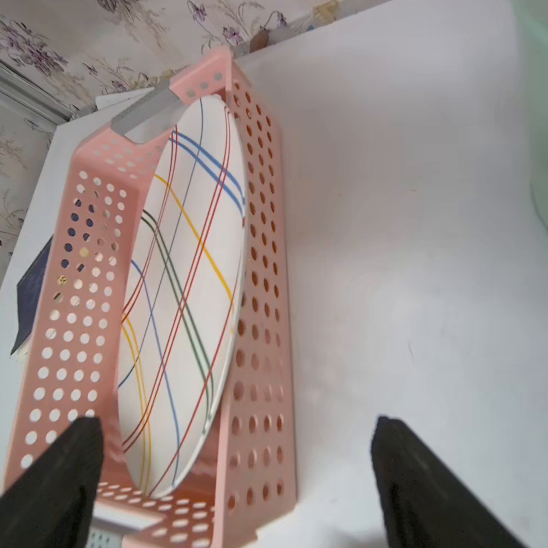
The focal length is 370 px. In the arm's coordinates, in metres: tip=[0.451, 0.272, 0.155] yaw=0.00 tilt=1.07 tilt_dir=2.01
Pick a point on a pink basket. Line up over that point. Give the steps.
Pink basket: pixel (236, 490)
Where the gripper would land: (404, 431)
Offset right in the picture ≈ -0.060 m
Offset up in the picture ≈ -0.023 m
Picture right, in the arm's axes = (cos(yaw), sin(yaw)) = (cos(0.00), sin(0.00)) = (1.000, 0.000)
Picture up, in the arm's axes = (-sin(yaw), cos(yaw)) = (0.000, 1.000)
Move = offset right × picture right + offset up × picture up = -0.060 × (1.000, 0.000) + (-0.023) × (0.000, 1.000) = (-0.060, -0.023) m
Target = tip + move = (0.451, 0.272) + (-0.060, -0.023) = (0.391, 0.249) m
Distance to move = √((-0.060)² + (-0.023)²) = 0.064 m
Lined up before moving (within 0.02 m)? 0.064 ≥ 0.02, so no
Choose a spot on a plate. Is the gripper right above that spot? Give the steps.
Plate: pixel (184, 273)
Where the gripper would land: (404, 431)
Offset right in the picture ≈ -0.104 m
Offset up in the picture ≈ 0.086 m
Picture right, in the arm's axes = (cos(yaw), sin(yaw)) = (cos(0.00), sin(0.00)) = (1.000, 0.000)
Picture up, in the arm's axes = (-sin(yaw), cos(yaw)) = (0.000, 1.000)
Move = offset right × picture right + offset up × picture up = -0.104 × (1.000, 0.000) + 0.086 × (0.000, 1.000) = (-0.104, 0.086) m
Target = tip + move = (0.451, 0.272) + (-0.104, 0.086) = (0.347, 0.358) m
Distance to move = √((-0.104)² + 0.086²) = 0.135 m
Lined up (within 0.02 m)? 0.135 ≥ 0.02, so no
